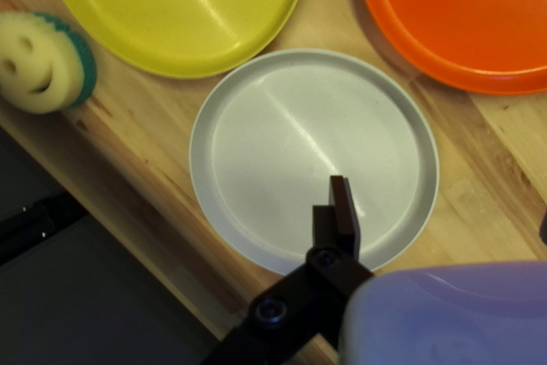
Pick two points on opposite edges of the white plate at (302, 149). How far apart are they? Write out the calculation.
Actual size ≈ 24.8 cm
Opposite edges: (189, 166), (437, 154)
Apparent size = sqrt((437 - 189)^2 + (166 - 154)^2) = 248 px
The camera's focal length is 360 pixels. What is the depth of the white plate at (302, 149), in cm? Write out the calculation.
Depth = focal length * actual size / apparent size = 360 * 24.8 / 248 = 36.0 cm
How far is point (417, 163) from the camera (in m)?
0.350
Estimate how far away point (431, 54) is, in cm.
30.8
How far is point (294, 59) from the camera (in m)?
0.330
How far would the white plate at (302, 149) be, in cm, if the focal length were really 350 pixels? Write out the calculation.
Depth = focal length * actual size / apparent size = 350 * 24.8 / 248 = 35.0 cm
